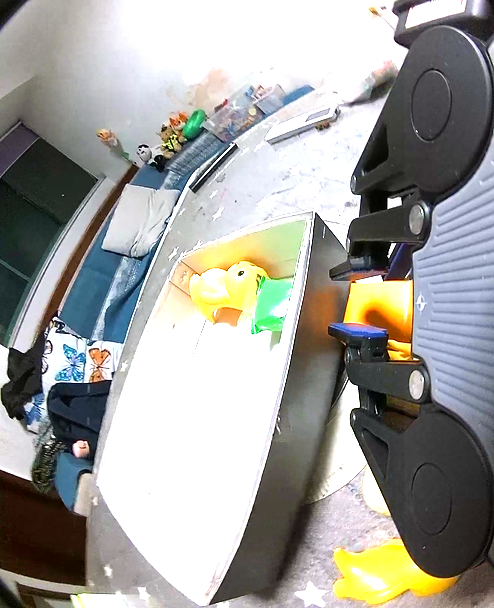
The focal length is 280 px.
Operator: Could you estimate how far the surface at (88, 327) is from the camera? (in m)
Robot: 1.530 meters
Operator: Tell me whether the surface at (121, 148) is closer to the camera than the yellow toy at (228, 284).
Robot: no
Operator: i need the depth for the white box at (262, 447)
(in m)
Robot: 0.130 meters
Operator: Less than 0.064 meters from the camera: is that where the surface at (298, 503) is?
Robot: no
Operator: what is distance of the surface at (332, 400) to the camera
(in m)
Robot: 0.195 meters
